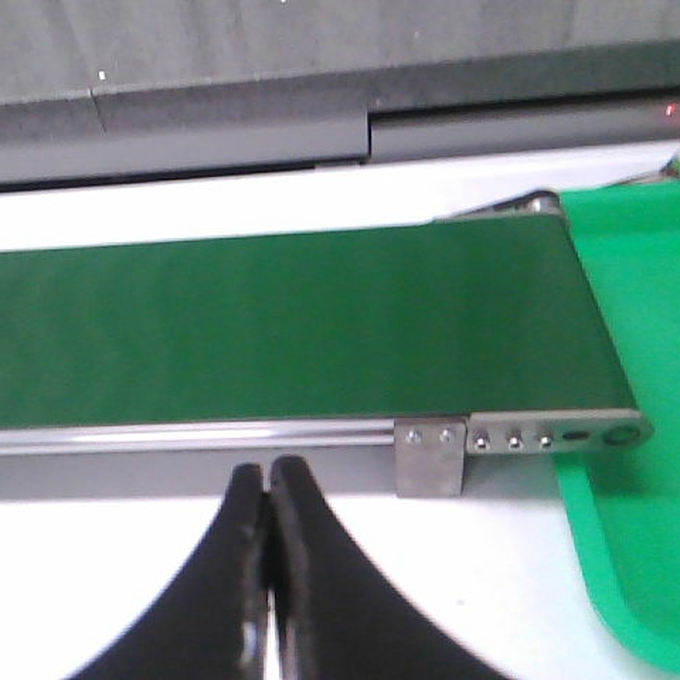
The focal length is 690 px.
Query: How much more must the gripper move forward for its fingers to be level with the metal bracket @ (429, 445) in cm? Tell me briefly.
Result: Estimated 19.0 cm.
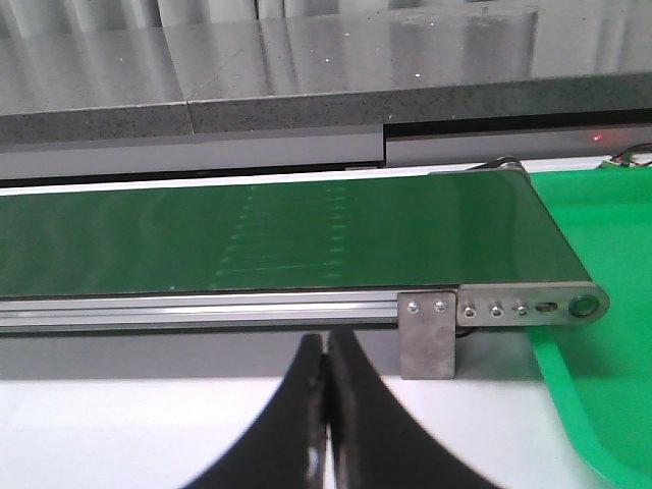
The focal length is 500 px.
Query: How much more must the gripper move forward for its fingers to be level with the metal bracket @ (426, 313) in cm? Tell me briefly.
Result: Estimated 15.5 cm.
